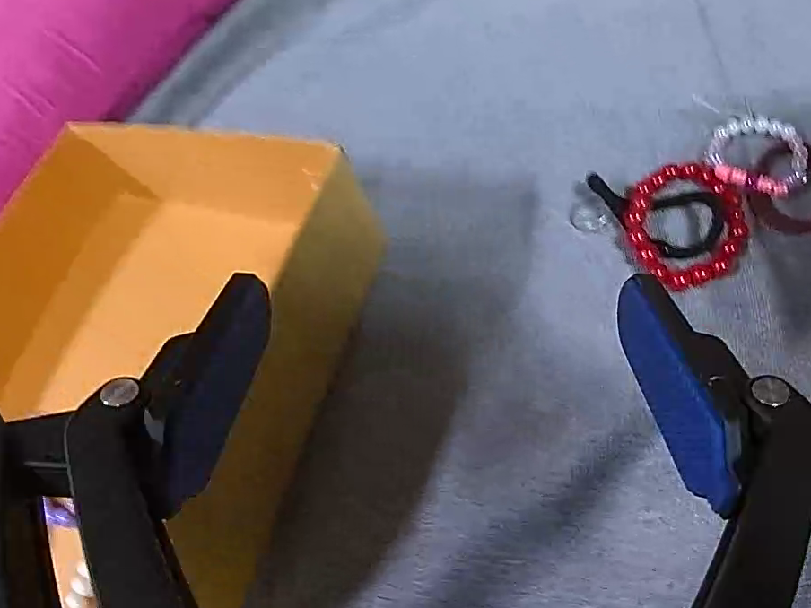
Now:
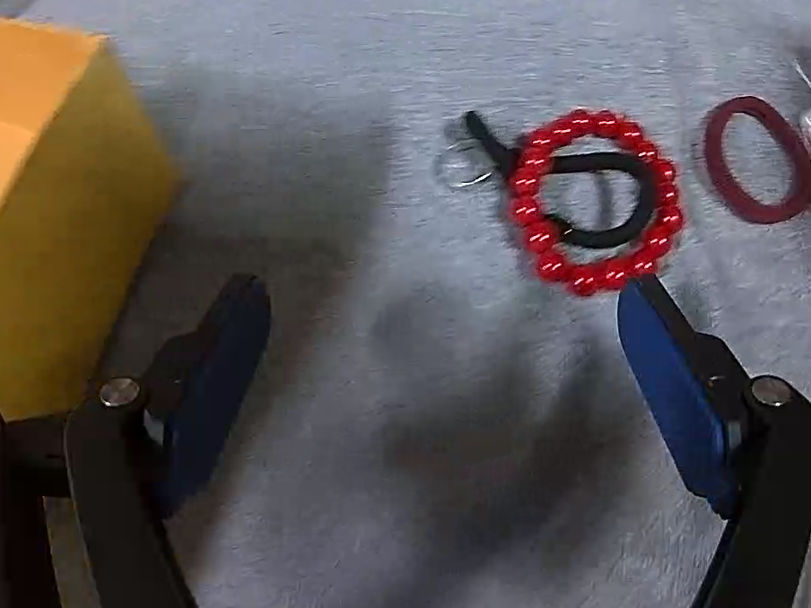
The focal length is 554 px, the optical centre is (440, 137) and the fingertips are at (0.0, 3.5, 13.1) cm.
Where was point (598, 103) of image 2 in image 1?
[686, 154]
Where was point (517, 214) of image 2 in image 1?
[630, 243]
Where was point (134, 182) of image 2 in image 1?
[358, 249]
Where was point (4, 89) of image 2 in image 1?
[228, 186]
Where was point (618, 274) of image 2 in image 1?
[704, 276]
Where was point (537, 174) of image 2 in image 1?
[642, 213]
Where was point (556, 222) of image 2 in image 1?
[659, 244]
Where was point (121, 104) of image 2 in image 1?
[354, 196]
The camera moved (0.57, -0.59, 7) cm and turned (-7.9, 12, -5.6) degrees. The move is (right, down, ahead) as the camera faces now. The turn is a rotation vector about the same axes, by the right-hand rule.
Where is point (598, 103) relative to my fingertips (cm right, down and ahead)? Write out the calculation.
Same point in image 1: (686, 154)
Lens distortion: too large to triangulate
Depth by eye: about 19.5 cm
Right of the camera = (x - centre x) * depth / focal length = (598 - 440) * 19.5 / 554 = 5.6 cm
Down from the camera = (y - centre y) * depth / focal length = (103 - 137) * 19.5 / 554 = -1.2 cm
Offset = (right, down, depth) - fingertips = (5.6, -1.2, 19.5) - (0.0, 3.5, 13.1) = (5.6, -4.7, 6.4) cm
Would the fingertips close on that exact spot? no
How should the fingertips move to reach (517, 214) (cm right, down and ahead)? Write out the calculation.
Same point in image 1: (630, 243)
Lens distortion: too large to triangulate
Depth by eye: about 15.9 cm
Right of the camera = (x - centre x) * depth / focal length = (517 - 440) * 15.9 / 554 = 2.2 cm
Down from the camera = (y - centre y) * depth / focal length = (214 - 137) * 15.9 / 554 = 2.2 cm
Offset = (right, down, depth) - fingertips = (2.2, 2.2, 15.9) - (0.0, 3.5, 13.1) = (2.2, -1.3, 2.8) cm
Would the fingertips close on that exact spot? no
